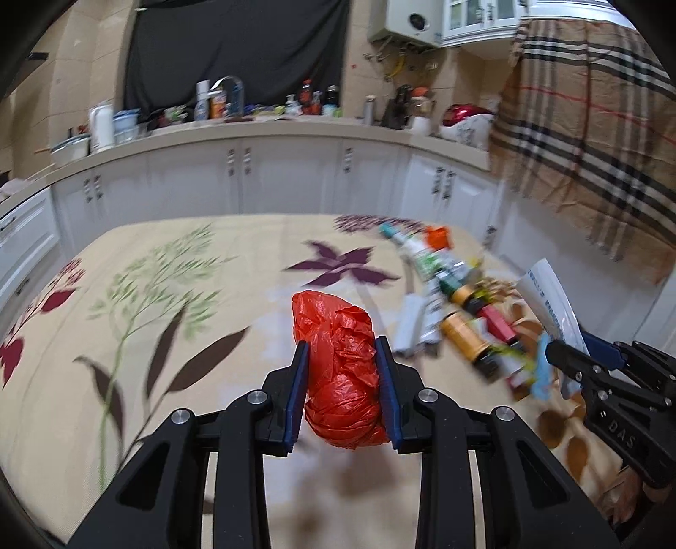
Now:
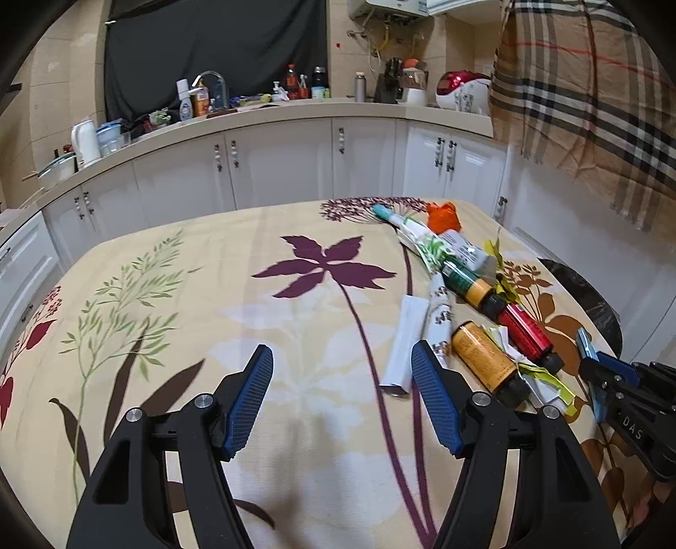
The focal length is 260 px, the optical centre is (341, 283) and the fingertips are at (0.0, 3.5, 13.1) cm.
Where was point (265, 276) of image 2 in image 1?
[294, 270]
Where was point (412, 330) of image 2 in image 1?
[412, 316]
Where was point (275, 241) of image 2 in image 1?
[299, 243]
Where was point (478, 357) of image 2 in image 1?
[460, 336]
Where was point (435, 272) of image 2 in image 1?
[430, 278]
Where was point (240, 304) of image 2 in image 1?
[275, 289]
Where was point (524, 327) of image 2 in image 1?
[496, 321]
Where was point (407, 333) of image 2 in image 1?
[409, 318]
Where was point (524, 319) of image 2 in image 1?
[496, 315]
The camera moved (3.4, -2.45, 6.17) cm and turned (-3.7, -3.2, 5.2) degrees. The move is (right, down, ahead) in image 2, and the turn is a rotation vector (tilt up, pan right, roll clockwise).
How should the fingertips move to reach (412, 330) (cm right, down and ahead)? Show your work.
Match in image 1: (412, 316)
Lens distortion: small
Corrected for the turn = (412, 316) rotated by (3.7, 3.2, -5.2) degrees = (429, 292)
Disparity in y = 292 - 330 = -38 px
Pixels from centre = 292 - 283 = 9 px
Depth = (focal length * move down - pixels from centre * move ahead) / disparity = (260 * (-2.45) - 9 * 6.17) / (-38) = (-637 - 55.53) / (-38) = -692.53 / (-38) = 18.2 cm
Right of the camera ≈ 5.2 cm
Down from the camera ≈ 3.4 cm
Offset = (right, down, depth) - fingertips = (5.2, 3.4, 18.2) - (0.0, 3.5, 13.1) = (5.2, -0.1, 5.1) cm
Is that point where the fingertips would close? no
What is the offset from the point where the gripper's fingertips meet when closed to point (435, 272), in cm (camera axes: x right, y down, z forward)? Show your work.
Match in image 1: (430, 278)
Lens distortion: small
Corrected for the turn = (430, 278) rotated by (3.7, 3.2, -5.2) degrees = (445, 252)
Disparity in y = 252 - 272 = -20 px
Pixels from centre = 252 - 283 = -31 px
Depth = (focal length * move down - pixels from centre * move ahead) / disparity = (260 * (-2.45) - (-31) * 6.17) / (-20) = (-637 - (-191.27)) / (-20) = -445.73 / (-20) = 22.3 cm
Right of the camera ≈ 8.5 cm
Down from the camera ≈ -1.0 cm
Offset = (right, down, depth) - fingertips = (8.5, -1.0, 22.3) - (0.0, 3.5, 13.1) = (8.5, -4.5, 9.2) cm
Is that point where the fingertips would close? no
